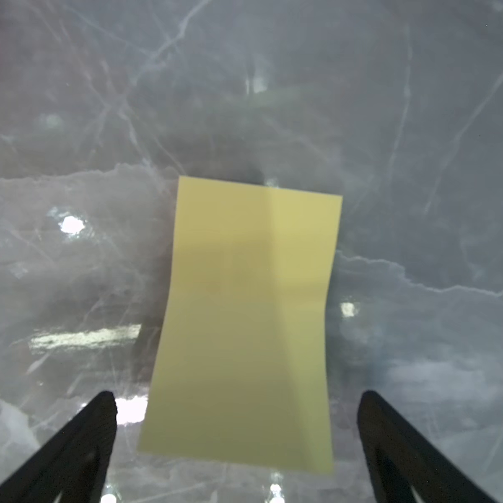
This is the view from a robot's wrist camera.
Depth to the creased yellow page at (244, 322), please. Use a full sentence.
The camera sees the creased yellow page at (244, 322) at a depth of 9.1cm.

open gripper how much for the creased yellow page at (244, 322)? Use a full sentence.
The creased yellow page at (244, 322) measures 5.3cm across.

